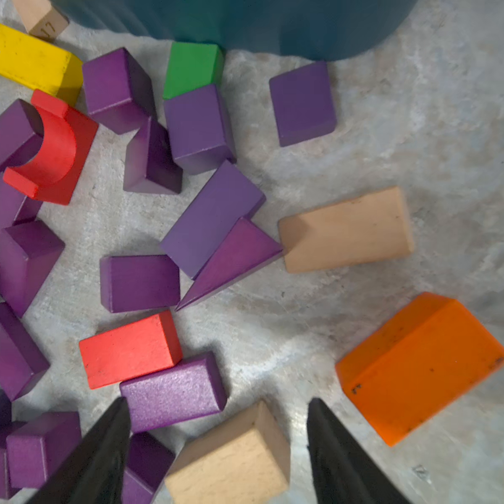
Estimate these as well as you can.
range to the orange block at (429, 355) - 4.9 inches
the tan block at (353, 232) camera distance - 5.5 inches
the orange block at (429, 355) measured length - 2.4 inches
